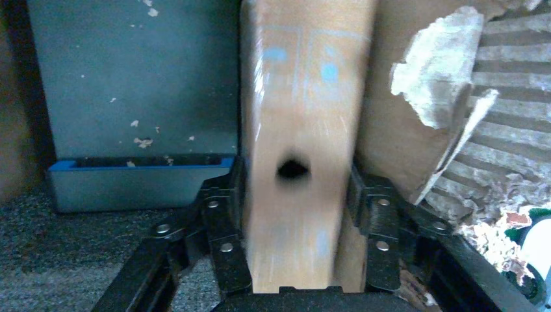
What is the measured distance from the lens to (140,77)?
237mm

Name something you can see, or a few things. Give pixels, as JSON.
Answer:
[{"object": "box", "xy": [295, 97]}]

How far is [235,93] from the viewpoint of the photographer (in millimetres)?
258

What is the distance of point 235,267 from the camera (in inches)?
3.21

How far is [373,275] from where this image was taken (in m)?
0.081

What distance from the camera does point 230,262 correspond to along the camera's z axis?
83mm

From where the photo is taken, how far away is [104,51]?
22.6 centimetres
